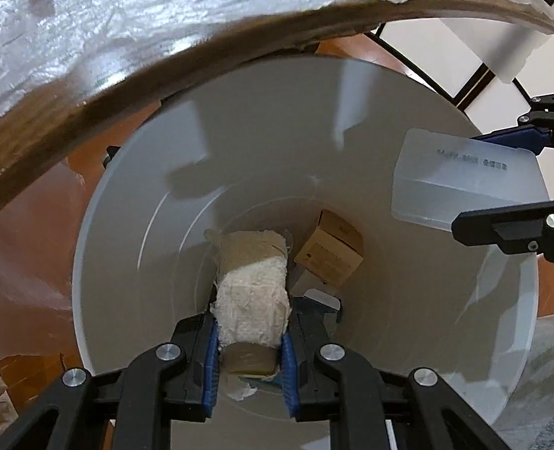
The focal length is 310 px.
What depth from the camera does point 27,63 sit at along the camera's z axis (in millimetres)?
57

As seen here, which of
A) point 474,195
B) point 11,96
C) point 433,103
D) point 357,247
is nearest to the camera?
point 11,96

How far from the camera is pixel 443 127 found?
0.173 metres

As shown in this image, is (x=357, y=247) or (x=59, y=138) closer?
(x=59, y=138)

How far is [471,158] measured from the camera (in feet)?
0.412

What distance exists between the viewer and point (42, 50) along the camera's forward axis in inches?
2.31

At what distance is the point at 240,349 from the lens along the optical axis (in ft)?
0.288

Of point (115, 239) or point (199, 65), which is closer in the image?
point (199, 65)

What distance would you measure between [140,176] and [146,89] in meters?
0.073

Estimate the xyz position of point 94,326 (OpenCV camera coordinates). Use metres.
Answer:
(-0.079, 0.045, 0.111)

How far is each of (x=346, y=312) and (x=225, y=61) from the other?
0.889 feet

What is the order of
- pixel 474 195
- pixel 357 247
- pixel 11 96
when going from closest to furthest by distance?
1. pixel 11 96
2. pixel 474 195
3. pixel 357 247

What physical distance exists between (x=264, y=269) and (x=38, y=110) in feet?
0.280

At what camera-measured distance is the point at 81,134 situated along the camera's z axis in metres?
0.066

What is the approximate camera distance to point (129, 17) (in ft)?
0.217

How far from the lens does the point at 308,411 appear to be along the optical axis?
0.203 ft

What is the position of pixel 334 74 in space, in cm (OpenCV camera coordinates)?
(3.5, -8.6, 15.7)

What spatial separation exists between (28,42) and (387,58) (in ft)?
4.586

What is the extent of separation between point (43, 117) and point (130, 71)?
26mm

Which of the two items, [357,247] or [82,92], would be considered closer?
[82,92]

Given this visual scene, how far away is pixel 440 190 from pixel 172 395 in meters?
0.131

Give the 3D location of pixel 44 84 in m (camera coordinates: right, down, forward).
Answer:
(-0.061, -0.038, 0.057)

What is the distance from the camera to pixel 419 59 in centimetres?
108.8
